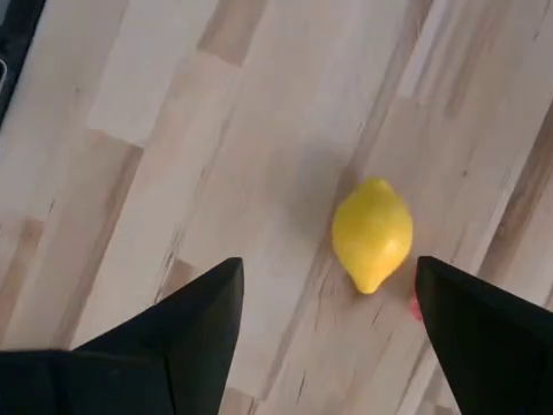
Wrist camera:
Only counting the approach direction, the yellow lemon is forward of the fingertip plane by 82 mm.
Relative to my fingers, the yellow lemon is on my right.
